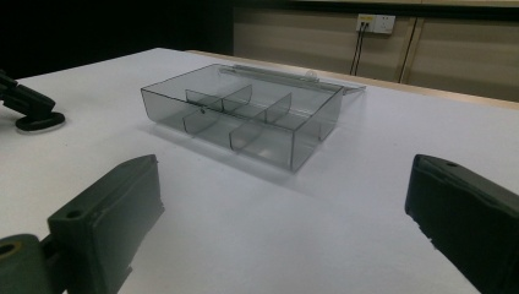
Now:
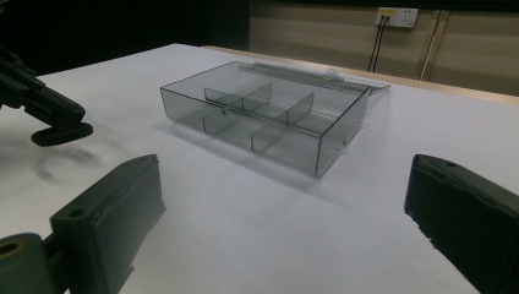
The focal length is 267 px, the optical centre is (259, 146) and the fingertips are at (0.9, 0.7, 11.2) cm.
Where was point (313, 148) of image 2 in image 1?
[288, 144]
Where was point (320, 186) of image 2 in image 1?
[295, 180]
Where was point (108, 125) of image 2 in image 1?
[89, 127]
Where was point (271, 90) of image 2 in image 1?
[251, 91]
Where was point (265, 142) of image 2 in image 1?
[243, 140]
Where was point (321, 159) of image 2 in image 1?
[295, 154]
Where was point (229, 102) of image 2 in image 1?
[210, 102]
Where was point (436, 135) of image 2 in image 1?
[407, 132]
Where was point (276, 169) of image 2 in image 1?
[254, 166]
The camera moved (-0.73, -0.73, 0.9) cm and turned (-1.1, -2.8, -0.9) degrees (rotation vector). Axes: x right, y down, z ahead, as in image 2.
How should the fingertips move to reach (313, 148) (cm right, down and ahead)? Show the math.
Match in image 1: (288, 144)
Lens distortion: small
With the camera's turn undone = (288, 144) rotated by (1.1, 2.8, 0.9) degrees = (301, 139)
Parallax in x = 301 − 313 = -12 px
Pixels from centre = 301 − 259 = 42 px
Depth = (focal length × move right − pixels from centre × move ahead) / parallax = (267 × (-0.73) − 42 × 0.9) / (-12) = (-194.91 − 37.8) / (-12) = -232.71 / (-12) = 19.4 cm
Right of the camera = (x − centre x) × depth / focal length = (313 − 259) × 19.4 / 267 = 3.9 cm
Down from the camera = (y − centre y) × depth / focal length = (148 − 146) × 19.4 / 267 = 0.1 cm
Offset = (right, down, depth) − fingertips = (3.9, 0.1, 19.4) − (0.9, 0.7, 11.2) = (3.0, -0.6, 8.2) cm
Would the fingertips close on that exact spot? no
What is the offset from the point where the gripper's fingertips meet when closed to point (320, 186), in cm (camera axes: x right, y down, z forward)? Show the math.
Match in image 1: (295, 180)
Lens distortion: small
With the camera's turn undone = (295, 180) rotated by (1.1, 2.8, 0.9) degrees = (308, 176)
Parallax in x = 308 − 320 = -12 px
Pixels from centre = 308 − 259 = 49 px
Depth = (focal length × move right − pixels from centre × move ahead) / parallax = (267 × (-0.73) − 49 × 0.9) / (-12) = (-194.91 − 44.1) / (-12) = -239.01 / (-12) = 19.9 cm
Right of the camera = (x − centre x) × depth / focal length = (320 − 259) × 19.9 / 267 = 4.5 cm
Down from the camera = (y − centre y) × depth / focal length = (186 − 146) × 19.9 / 267 = 3.0 cm
Offset = (right, down, depth) − fingertips = (4.5, 3.0, 19.9) − (0.9, 0.7, 11.2) = (3.6, 2.3, 8.7) cm
Would the fingertips close on that exact spot? no
